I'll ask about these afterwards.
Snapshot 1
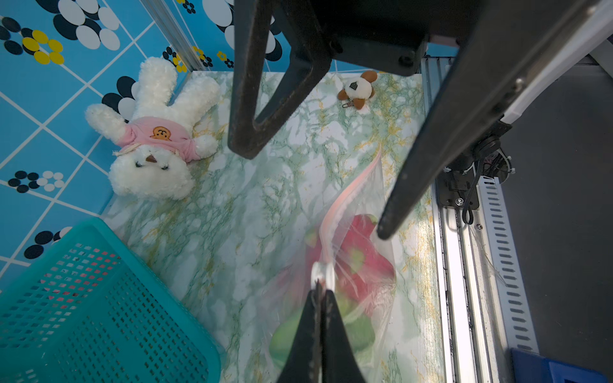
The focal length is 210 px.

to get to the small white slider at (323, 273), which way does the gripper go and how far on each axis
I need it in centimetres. 0.3 cm to the right, 0.5 cm up and 1.0 cm forward in the gripper frame.
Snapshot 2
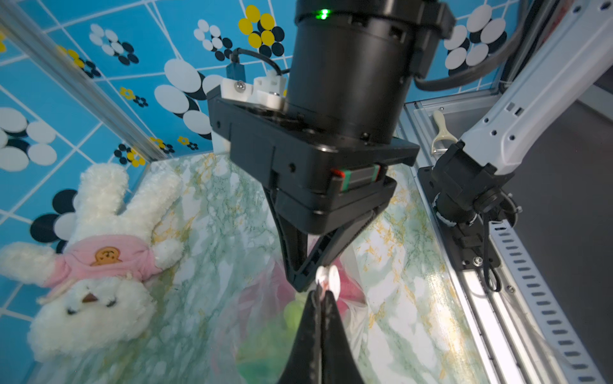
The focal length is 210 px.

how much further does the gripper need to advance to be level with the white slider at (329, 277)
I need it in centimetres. Approximately 2.1 cm.
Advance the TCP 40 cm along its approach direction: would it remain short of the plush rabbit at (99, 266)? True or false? false
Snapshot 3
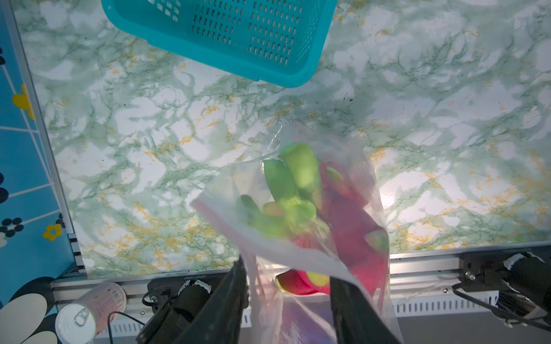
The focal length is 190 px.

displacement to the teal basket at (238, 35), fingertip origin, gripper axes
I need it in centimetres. The teal basket at (238, 35) is 7.4 cm to the left, 11.9 cm up and 30.4 cm forward.
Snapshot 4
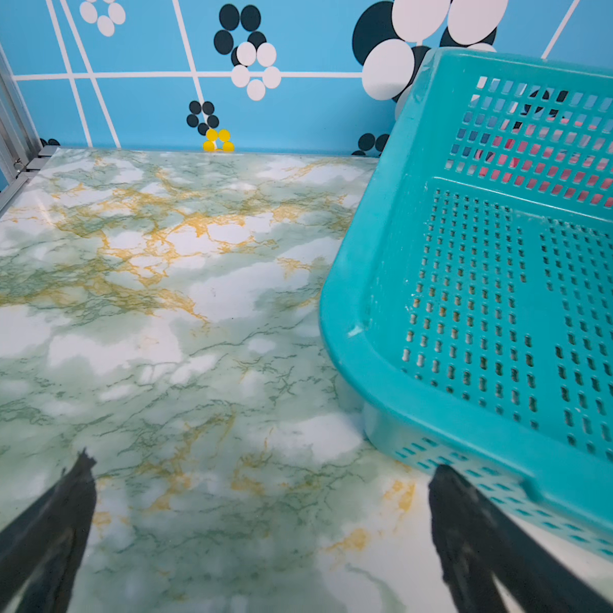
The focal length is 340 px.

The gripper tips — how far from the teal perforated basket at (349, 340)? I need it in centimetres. roughly 5.1 cm
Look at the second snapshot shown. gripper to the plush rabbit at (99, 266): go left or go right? My answer: left.
